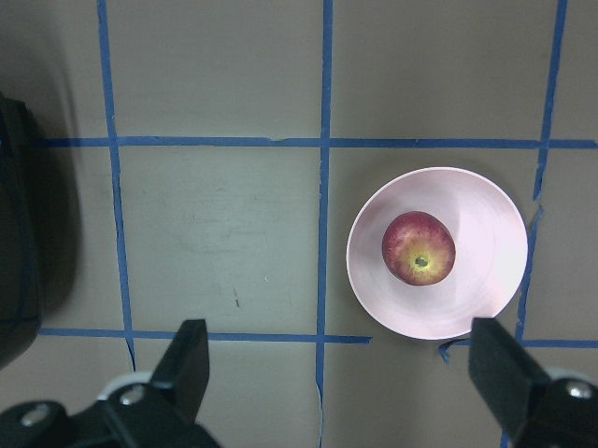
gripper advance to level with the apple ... 27.2 cm.
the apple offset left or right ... Right 9.2 cm.
